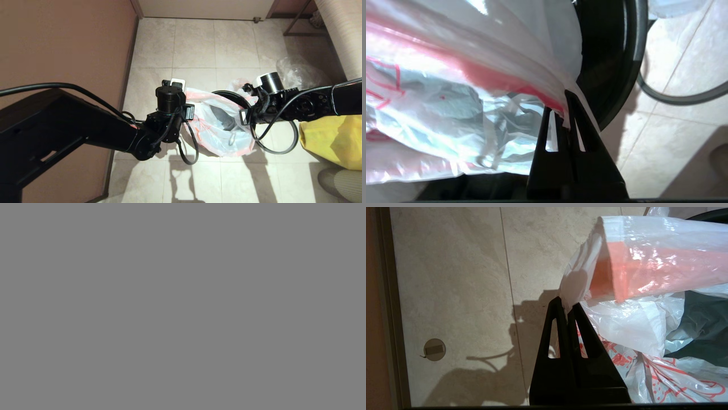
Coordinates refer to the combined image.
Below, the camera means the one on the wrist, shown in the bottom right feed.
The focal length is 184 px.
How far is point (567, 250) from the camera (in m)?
0.47
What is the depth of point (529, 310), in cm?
46.7
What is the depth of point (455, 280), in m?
0.48
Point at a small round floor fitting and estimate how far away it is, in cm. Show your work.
Location: (435, 349)
Edges: (423, 349), (446, 349)
Size in pixels = 446 - 423 = 23 px
Real size ≈ 5.9 cm
Depth = focal length * real size / size in pixels = 184 * 5.9 / 23 = 47.2 cm
